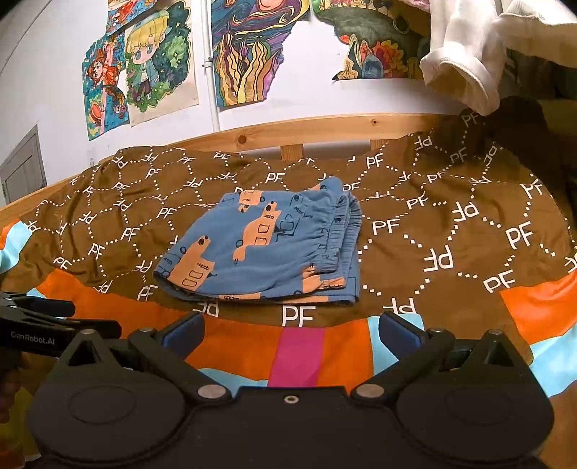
The camera sees the spot at (x=114, y=208) at a depth of 41.3 centimeters.
The camera sees the spot at (x=497, y=316) at a depth of 16.9 centimeters.
The camera sees the spot at (x=360, y=388) at a depth of 5.6 centimeters.
